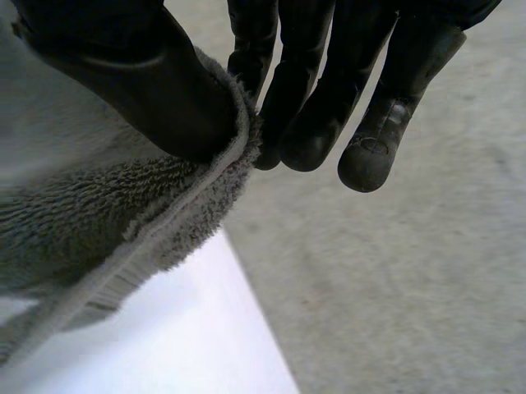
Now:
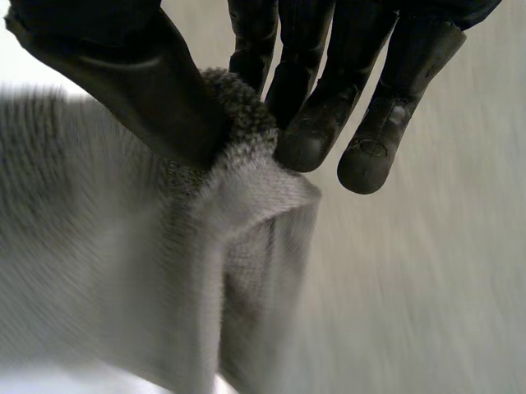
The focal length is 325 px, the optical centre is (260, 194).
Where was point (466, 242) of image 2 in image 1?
[464, 339]
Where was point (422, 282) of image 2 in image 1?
[433, 378]
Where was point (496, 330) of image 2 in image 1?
out of view
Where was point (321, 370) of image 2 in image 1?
out of view
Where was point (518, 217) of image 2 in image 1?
[506, 314]
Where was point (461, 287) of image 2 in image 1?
[471, 383]
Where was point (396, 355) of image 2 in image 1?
out of view
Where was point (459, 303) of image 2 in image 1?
out of view
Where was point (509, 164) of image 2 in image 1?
[486, 268]
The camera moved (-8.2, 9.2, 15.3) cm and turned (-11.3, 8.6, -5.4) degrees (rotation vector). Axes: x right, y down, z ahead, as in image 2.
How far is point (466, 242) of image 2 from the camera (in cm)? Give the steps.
Same point in image 1: (464, 339)
Lens distortion: small
Corrected for the turn = (464, 339) rotated by (11.3, -8.6, 5.4) degrees = (381, 274)
Parallax in x = 381 - 466 = -85 px
Pixels from centre = 381 - 260 = 121 px
Depth = (focal length * move right - pixels from centre * move ahead) / parallax = (325 * (-8.2) - 121 * 15.3) / (-85) = (-2665 - 1851.3) / (-85) = -4516.3 / (-85) = 53.1 cm
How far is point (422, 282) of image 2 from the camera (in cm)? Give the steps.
Same point in image 1: (433, 378)
Lens distortion: small
Corrected for the turn = (433, 378) rotated by (11.3, -8.6, 5.4) degrees = (351, 304)
Parallax in x = 351 - 422 = -71 px
Pixels from centre = 351 - 260 = 91 px
Depth = (focal length * move right - pixels from centre * move ahead) / parallax = (325 * (-8.2) - 91 * 15.3) / (-71) = (-2665 - 1392.3) / (-71) = -4057.3 / (-71) = 57.1 cm
